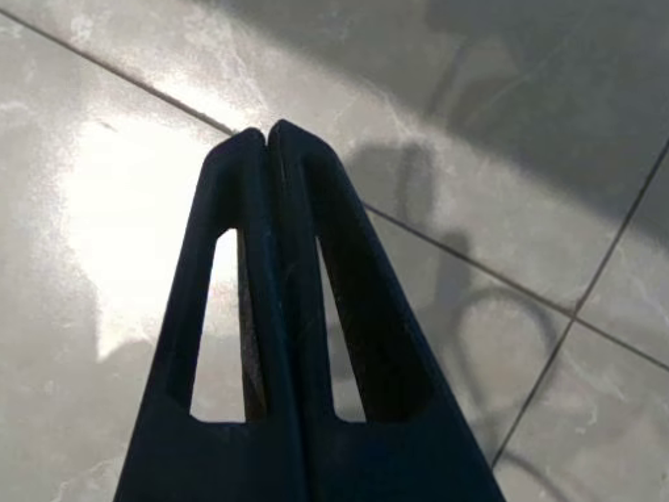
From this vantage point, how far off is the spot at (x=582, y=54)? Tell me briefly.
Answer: Roughly 606 mm.
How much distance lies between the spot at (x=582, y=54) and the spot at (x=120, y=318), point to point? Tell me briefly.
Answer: Roughly 372 mm.
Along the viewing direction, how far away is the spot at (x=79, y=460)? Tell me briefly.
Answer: Roughly 590 mm from the viewpoint.
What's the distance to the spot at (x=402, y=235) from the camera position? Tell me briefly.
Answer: The depth is 600 mm.
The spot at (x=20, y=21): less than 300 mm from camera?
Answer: no
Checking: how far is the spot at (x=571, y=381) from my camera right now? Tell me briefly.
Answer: Around 618 mm.
